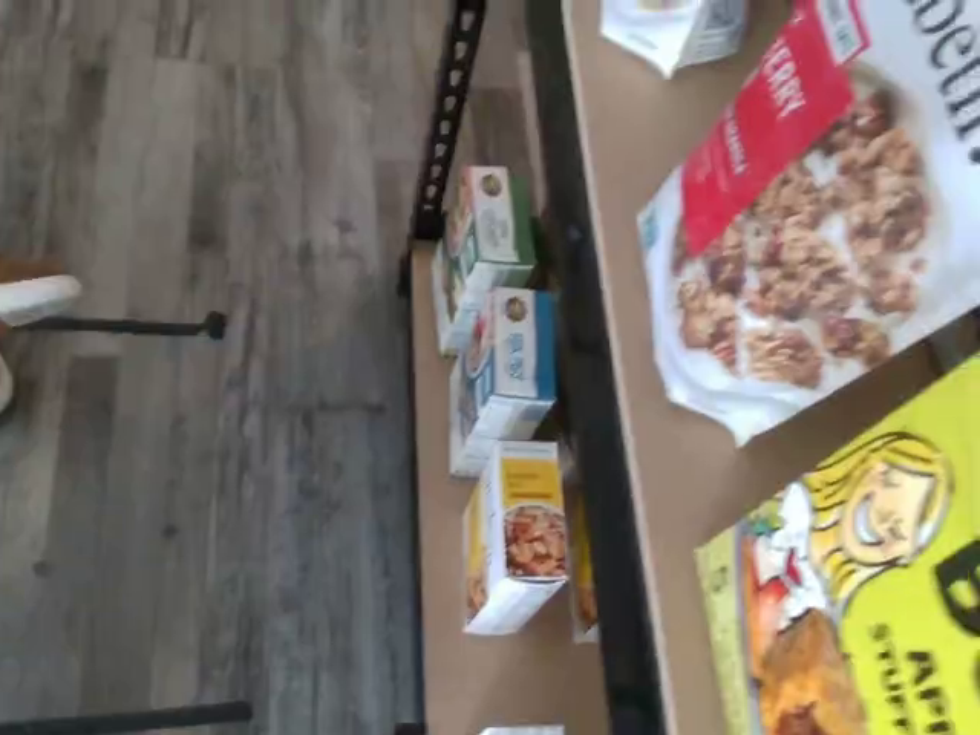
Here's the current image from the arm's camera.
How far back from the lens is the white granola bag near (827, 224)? 295 mm
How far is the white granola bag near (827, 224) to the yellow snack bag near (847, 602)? 118 mm
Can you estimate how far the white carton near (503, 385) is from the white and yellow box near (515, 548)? 161 mm
